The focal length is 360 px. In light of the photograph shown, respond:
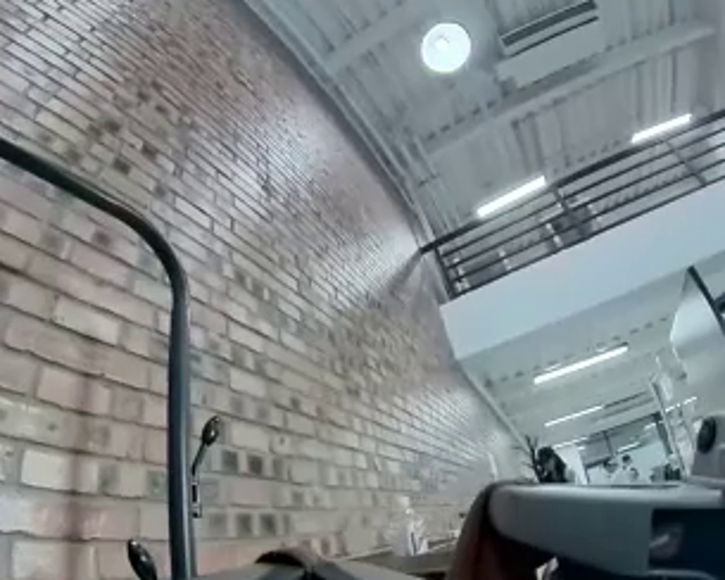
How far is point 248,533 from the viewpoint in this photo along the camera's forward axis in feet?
1.774

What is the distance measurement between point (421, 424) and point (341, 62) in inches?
166.65

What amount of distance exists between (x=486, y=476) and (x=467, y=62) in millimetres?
4844

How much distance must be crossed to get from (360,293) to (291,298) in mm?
635

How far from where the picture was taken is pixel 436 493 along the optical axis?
1.494 metres

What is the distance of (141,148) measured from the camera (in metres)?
0.800

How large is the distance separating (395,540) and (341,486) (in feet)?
0.849

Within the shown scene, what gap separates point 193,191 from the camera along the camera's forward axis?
91.6 centimetres

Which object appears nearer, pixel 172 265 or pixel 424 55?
pixel 172 265

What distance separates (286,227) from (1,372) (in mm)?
1075

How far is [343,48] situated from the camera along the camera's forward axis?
13.304ft

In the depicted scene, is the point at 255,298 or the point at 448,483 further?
the point at 448,483

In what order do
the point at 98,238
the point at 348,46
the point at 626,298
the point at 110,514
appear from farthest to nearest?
the point at 348,46 > the point at 626,298 > the point at 98,238 > the point at 110,514

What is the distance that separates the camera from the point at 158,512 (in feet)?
1.370

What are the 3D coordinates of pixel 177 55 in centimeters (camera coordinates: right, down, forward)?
(-67.5, -95.9, 122.9)

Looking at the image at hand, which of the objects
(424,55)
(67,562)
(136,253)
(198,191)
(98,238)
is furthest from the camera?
(424,55)

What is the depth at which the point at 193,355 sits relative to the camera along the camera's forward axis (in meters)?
0.649

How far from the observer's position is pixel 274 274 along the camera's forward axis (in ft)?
3.565

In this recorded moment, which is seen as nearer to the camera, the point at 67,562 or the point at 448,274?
the point at 67,562

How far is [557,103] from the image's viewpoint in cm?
508.8

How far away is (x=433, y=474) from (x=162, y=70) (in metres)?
1.997

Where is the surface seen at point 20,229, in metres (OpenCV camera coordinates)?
(-0.538, -0.131, 0.434)

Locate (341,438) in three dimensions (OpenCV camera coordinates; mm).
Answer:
(-56, 432, 984)
